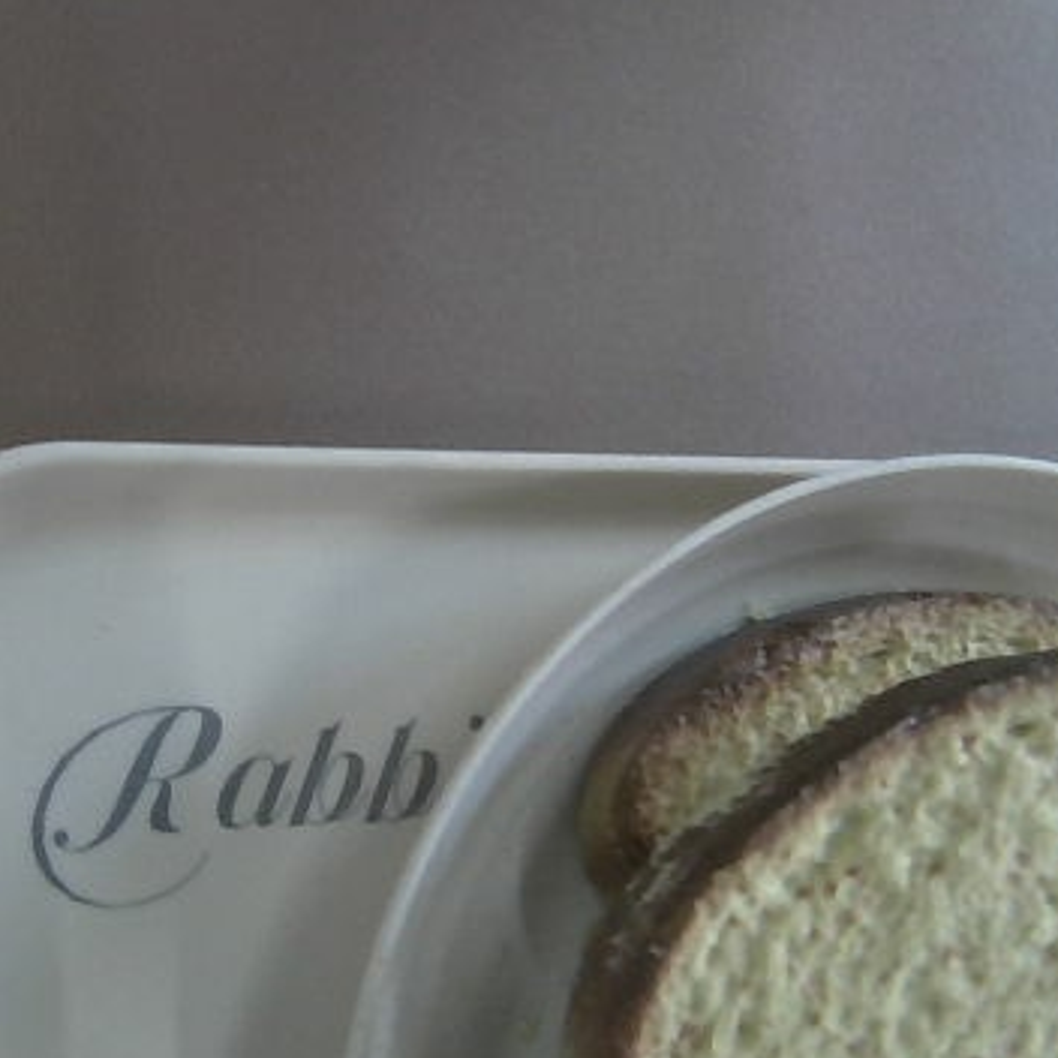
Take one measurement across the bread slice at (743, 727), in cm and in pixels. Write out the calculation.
Physical size ~ 7.4 cm
Edge pixels: (582, 806), (1017, 596)
Size in the image = sqrt((1017 - 582)**2 + (806 - 596)**2) = 483 px
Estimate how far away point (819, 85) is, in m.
0.245
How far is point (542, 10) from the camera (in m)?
0.232
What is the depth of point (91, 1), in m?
0.212
